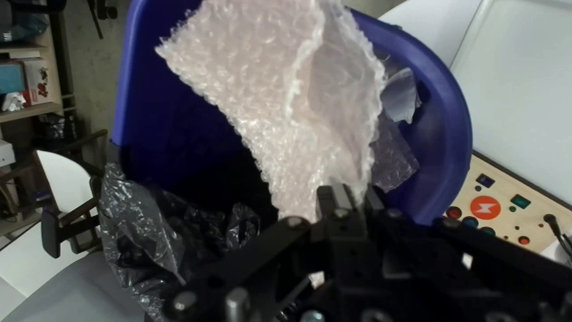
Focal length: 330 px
- I need to know which is nearer the camera, point (21,270) or point (425,188).
- Point (425,188), it seems.
- I need to know which is nearer the camera, point (338,239) or point (189,108).
- Point (338,239), it seems.
- I need to know which is nearer the camera, point (130,283) or point (14,190).
- Point (130,283), it seems.
- What distance separates point (157,21) from the camera?
- Looks like 0.283 meters.
- how far is it point (425,188) to point (189,108)
- Estimated: 0.287 meters.
